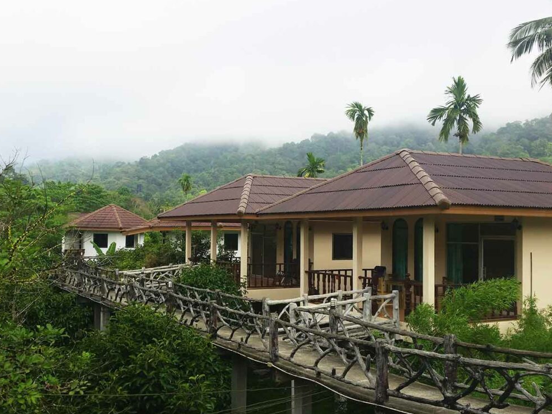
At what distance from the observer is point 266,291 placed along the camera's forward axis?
17.2 meters

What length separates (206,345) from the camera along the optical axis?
10.4m

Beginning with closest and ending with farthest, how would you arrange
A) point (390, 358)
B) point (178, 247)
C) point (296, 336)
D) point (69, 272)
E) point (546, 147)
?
point (390, 358)
point (296, 336)
point (69, 272)
point (178, 247)
point (546, 147)

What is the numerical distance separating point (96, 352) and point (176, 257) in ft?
47.3

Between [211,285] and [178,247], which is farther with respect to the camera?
[178,247]

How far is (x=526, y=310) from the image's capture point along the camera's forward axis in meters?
11.2

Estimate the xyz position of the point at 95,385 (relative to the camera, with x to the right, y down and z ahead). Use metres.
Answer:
(-2.95, 2.91, 9.31)

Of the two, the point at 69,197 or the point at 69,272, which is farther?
the point at 69,272

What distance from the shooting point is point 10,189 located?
6.57 metres

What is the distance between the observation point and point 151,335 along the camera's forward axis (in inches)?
404

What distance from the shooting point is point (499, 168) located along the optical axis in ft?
47.7

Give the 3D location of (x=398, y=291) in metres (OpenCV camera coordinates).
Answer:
(2.67, 1.84, 12.36)

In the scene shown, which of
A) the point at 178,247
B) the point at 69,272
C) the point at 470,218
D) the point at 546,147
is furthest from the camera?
the point at 546,147

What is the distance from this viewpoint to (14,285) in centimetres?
684

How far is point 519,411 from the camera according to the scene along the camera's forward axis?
7.03 meters

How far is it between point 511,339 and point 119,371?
684cm

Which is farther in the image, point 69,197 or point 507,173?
point 507,173

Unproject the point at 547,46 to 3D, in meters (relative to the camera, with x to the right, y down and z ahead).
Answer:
(12.40, -7.35, 25.92)

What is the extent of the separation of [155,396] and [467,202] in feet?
20.8

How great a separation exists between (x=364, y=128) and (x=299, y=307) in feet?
144

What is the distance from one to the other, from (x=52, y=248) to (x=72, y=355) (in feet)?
8.75

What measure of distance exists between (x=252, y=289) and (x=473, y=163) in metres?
7.27

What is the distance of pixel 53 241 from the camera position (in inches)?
1007
